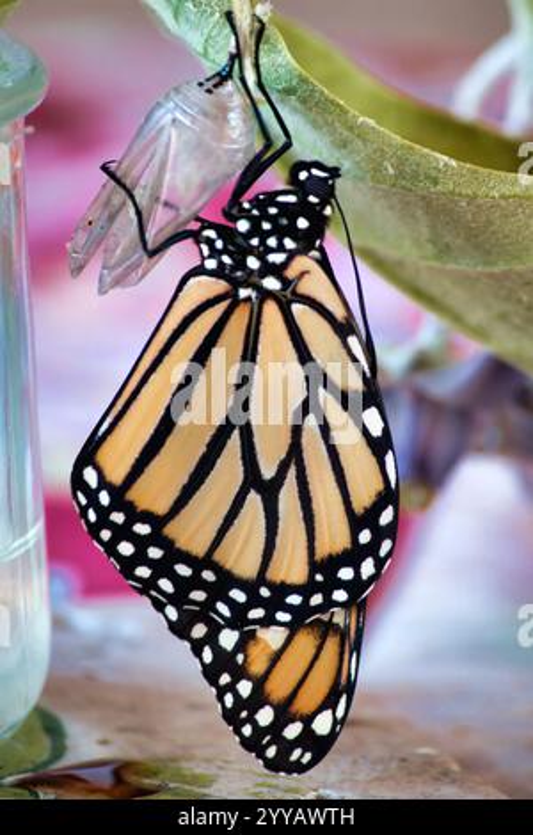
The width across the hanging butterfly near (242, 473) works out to three centimetres.
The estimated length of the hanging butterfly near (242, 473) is seven centimetres.
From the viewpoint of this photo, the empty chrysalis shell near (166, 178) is twenty centimetres away.
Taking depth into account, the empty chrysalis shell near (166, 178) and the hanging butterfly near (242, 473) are three centimetres apart.
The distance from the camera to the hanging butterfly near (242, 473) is twenty-two centimetres.
